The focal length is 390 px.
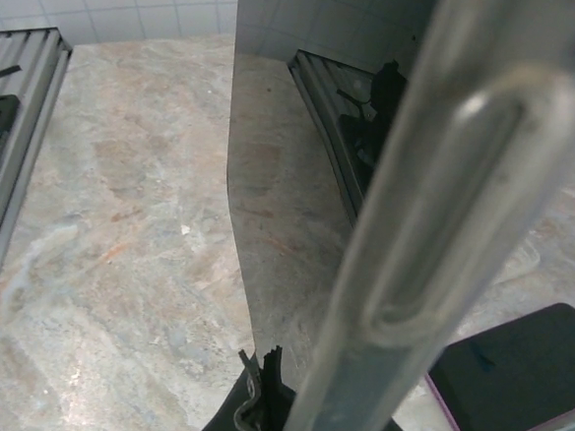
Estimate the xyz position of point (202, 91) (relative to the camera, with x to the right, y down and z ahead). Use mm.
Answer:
(-119, -174, 539)

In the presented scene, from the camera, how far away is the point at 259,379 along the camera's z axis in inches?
2.80

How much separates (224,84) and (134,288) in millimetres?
334

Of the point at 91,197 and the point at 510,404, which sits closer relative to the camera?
the point at 510,404

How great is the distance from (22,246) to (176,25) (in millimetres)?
497

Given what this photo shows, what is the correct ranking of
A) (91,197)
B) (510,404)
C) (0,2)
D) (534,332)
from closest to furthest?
(510,404) < (534,332) < (91,197) < (0,2)

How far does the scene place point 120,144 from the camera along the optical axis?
1.510 feet

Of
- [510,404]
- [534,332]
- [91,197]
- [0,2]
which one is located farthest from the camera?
[0,2]

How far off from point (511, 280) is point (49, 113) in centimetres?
57.8

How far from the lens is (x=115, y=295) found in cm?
32.9

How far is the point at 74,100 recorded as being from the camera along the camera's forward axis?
0.520 m

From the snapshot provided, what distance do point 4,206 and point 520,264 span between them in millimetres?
516

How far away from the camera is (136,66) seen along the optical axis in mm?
582

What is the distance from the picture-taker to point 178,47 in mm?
623

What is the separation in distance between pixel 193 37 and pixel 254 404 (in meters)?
0.686

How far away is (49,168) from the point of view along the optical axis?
431mm

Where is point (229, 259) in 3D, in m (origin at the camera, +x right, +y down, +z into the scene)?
(-0.053, 0.040, 0.355)

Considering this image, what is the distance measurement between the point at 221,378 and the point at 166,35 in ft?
2.066

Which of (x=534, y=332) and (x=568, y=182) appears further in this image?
(x=568, y=182)

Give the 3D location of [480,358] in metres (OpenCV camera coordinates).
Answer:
(0.147, 0.109, 0.288)

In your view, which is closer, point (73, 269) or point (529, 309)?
point (529, 309)

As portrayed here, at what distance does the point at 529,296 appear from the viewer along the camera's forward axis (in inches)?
13.08

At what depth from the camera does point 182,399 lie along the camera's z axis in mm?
275
